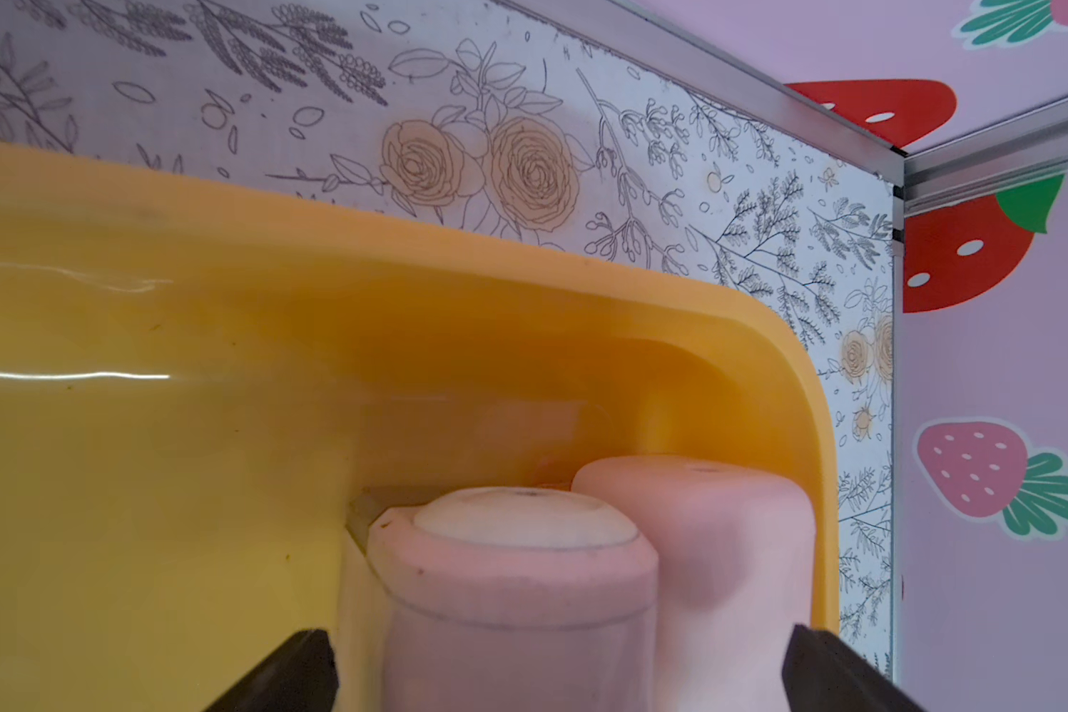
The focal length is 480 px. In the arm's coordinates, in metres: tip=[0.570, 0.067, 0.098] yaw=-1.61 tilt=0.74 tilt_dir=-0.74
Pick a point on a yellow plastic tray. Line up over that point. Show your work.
Yellow plastic tray: pixel (110, 519)
Where the gripper would land: (559, 664)
Gap right in the picture ~ -0.084 m
Gap up in the picture ~ 0.023 m
Picture right, in the arm's axes = (cos(yaw), sin(yaw)) = (cos(-1.61), sin(-1.61)) = (-0.039, -0.999)
Picture up, in the arm's axes = (-sin(yaw), cos(yaw)) = (0.999, -0.039)
Move = gap right * picture right + gap up * picture up = -0.084 * (-0.039, -0.999) + 0.023 * (0.999, -0.039) = (0.026, 0.083) m
Target = tip + move = (0.570, 0.067) + (0.026, 0.083) = (0.596, 0.150) m
Length of the move = sqrt(0.026**2 + 0.083**2) = 0.087 m
Lined up already (within 0.02 m)? 0.087 >= 0.02, so no
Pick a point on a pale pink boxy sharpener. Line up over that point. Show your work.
Pale pink boxy sharpener: pixel (515, 572)
Where the gripper would land: (559, 664)
Gap right in the picture ~ -0.015 m
Gap up in the picture ~ 0.020 m
Picture right, in the arm's axes = (cos(yaw), sin(yaw)) = (cos(-1.61), sin(-1.61)) = (-0.039, -0.999)
Picture up, in the arm's axes = (-sin(yaw), cos(yaw)) = (0.999, -0.039)
Move = gap right * picture right + gap up * picture up = -0.015 * (-0.039, -0.999) + 0.020 * (0.999, -0.039) = (0.021, 0.014) m
Target = tip + move = (0.570, 0.067) + (0.021, 0.014) = (0.591, 0.081) m
Length of the move = sqrt(0.021**2 + 0.014**2) = 0.025 m
Lined up already (within 0.02 m)? 0.025 >= 0.02, so no
